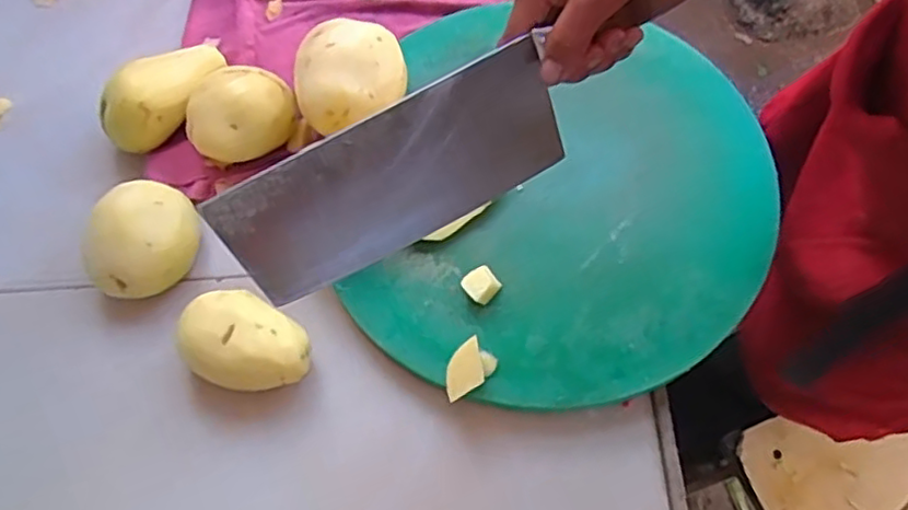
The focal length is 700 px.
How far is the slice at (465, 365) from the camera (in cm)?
55.3
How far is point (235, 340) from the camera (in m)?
0.56
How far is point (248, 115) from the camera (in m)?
0.63
